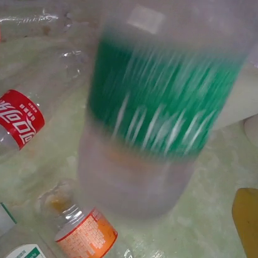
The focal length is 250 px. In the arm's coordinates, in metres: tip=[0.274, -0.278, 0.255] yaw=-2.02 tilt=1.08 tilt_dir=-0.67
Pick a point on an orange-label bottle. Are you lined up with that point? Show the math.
Orange-label bottle: at (89, 236)
Where the gripper would land if lowered straight down: (34, 227)
Gap right in the image ≈ 0.050 m
Gap up in the image ≈ -0.010 m
Image right, in the arm's axes = (cos(yaw), sin(yaw)) = (cos(-2.02), sin(-2.02)) = (-0.434, -0.901)
Image up, in the arm's axes = (-sin(yaw), cos(yaw)) = (0.901, -0.434)
Move = gap right · image right + gap up · image up = 0.050 · (-0.434, -0.901) + (-0.010) · (0.901, -0.434) = (-0.031, -0.041) m
New position = tip + move = (0.274, -0.278) + (-0.031, -0.041) = (0.243, -0.319) m
Length of the move = √((-0.031)² + (-0.041)²) = 0.051 m
Lined up (within 0.02 m)? 0.051 ≥ 0.02, so no
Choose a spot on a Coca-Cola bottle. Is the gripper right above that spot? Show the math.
Coca-Cola bottle: at (14, 118)
Where the gripper would land if lowered straight down: (34, 227)
Gap right in the image ≈ -0.047 m
Gap up in the image ≈ 0.104 m
Image right, in the arm's axes = (cos(yaw), sin(yaw)) = (cos(-2.02), sin(-2.02)) = (-0.434, -0.901)
Image up, in the arm's axes = (-sin(yaw), cos(yaw)) = (0.901, -0.434)
Move = gap right · image right + gap up · image up = -0.047 · (-0.434, -0.901) + 0.104 · (0.901, -0.434) = (0.114, -0.003) m
New position = tip + move = (0.274, -0.278) + (0.114, -0.003) = (0.388, -0.281) m
Length of the move = √(0.114² + (-0.003)²) = 0.114 m
Lined up (within 0.02 m)? 0.114 ≥ 0.02, so no
